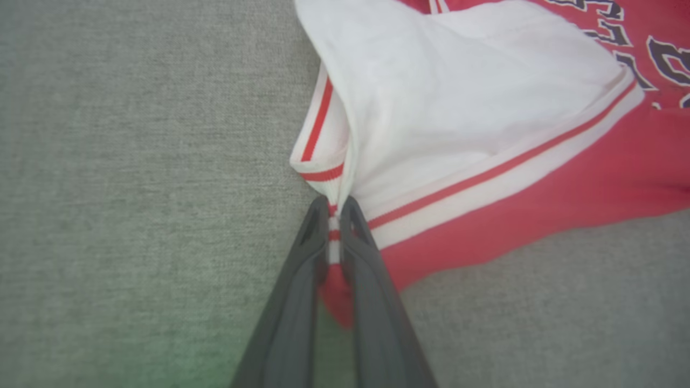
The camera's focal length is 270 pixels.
(1) Checking: how far is pixel [181, 278] from my camera right now in metres? Return JSON.
Solution: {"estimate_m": 0.088}
(2) Now find how far the garment at [485, 108] is from pixel [580, 246]. In metres, please. Return JSON.
Solution: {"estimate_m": 0.074}
(3) Depth estimate for pixel [176, 87], please. In metres, please. Return JSON.
Solution: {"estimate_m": 0.110}
(4) camera to the garment at [485, 108] distance pls
In metres, please. Return JSON.
Solution: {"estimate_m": 0.115}
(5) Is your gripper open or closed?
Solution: It looks closed, or nearly so, with its fingertips pinched together at the fabric.
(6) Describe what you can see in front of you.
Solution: A red and white garment with striped trim and some dark lettering outlined in white lies folded on a plain grey surface. Two dark gripper fingers reach up from the bottom of the view and meet at the edge of the fabric. The picture is a little hazy.
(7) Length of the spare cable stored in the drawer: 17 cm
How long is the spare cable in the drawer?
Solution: 17 cm
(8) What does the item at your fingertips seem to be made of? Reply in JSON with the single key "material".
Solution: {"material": "fabric"}
